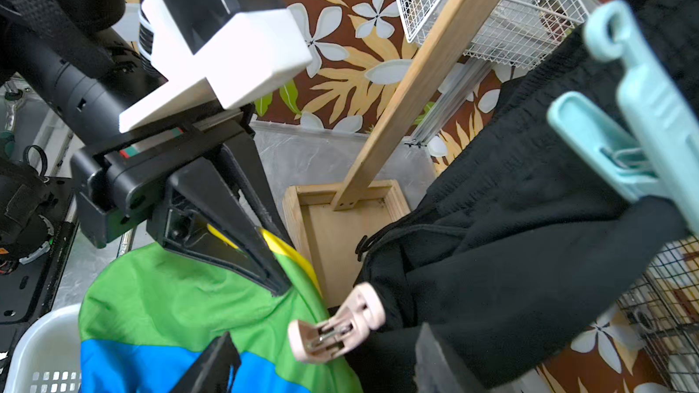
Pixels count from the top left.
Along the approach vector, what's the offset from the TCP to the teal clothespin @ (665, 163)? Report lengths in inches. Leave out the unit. 0.6
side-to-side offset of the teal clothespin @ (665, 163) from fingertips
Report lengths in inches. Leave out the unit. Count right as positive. 3.7
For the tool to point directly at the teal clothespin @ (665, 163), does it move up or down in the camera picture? up
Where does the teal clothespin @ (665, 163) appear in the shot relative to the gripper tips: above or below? above
